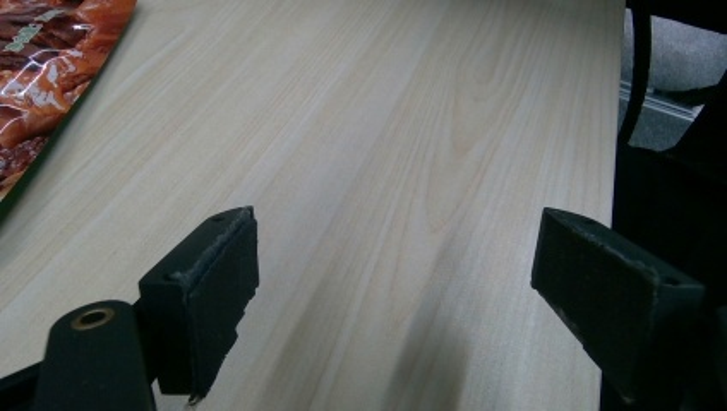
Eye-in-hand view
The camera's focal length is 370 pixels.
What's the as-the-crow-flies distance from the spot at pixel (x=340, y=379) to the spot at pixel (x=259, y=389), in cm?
2.5 cm
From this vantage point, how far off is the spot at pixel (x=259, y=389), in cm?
11.5 cm
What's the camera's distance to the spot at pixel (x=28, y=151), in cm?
14.3 cm
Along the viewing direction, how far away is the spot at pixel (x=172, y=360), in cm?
6.5 cm
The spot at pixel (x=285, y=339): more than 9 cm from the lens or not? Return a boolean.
True
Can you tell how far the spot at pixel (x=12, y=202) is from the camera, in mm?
141 mm
